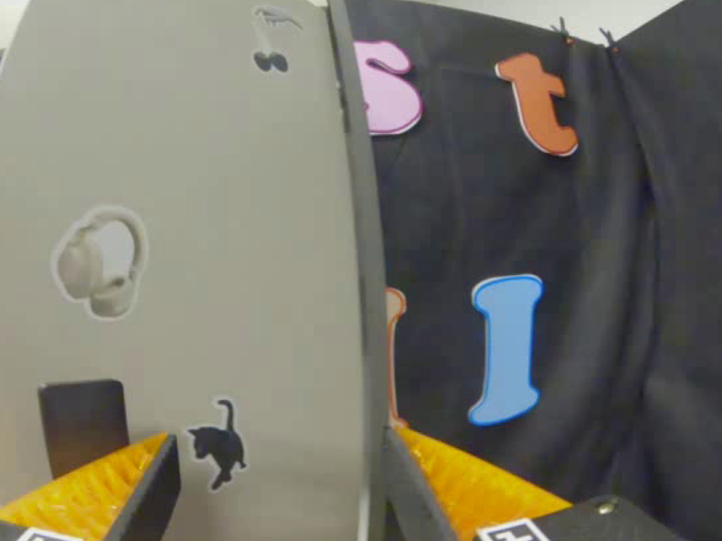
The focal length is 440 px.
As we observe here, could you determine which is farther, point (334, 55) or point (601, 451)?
point (601, 451)

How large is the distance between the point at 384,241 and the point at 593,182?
21.27 inches

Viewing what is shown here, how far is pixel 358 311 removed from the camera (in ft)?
1.04

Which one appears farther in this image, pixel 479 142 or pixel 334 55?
pixel 479 142

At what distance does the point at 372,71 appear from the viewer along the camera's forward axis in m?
0.73

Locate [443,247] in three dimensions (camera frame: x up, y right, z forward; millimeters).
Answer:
(44, 146, 740)

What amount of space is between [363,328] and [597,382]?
30.28 inches

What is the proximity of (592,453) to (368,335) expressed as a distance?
868mm

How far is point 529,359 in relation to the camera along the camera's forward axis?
78.2cm

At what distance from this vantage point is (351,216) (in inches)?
12.76

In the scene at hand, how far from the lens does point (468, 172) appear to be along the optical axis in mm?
765

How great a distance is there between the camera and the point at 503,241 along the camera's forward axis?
77.6 cm

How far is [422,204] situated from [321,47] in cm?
43.6

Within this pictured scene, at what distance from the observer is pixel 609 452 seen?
32.75 inches

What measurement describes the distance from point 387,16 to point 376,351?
0.81 metres

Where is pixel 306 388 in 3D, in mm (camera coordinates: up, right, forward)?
(-90, -34, 273)

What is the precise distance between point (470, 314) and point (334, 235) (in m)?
0.50

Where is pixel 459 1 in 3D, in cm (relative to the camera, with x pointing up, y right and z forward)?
(149.9, 58.0, 171.3)

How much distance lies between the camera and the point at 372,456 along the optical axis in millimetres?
303

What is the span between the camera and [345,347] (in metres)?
0.30

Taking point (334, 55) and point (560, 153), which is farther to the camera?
point (560, 153)
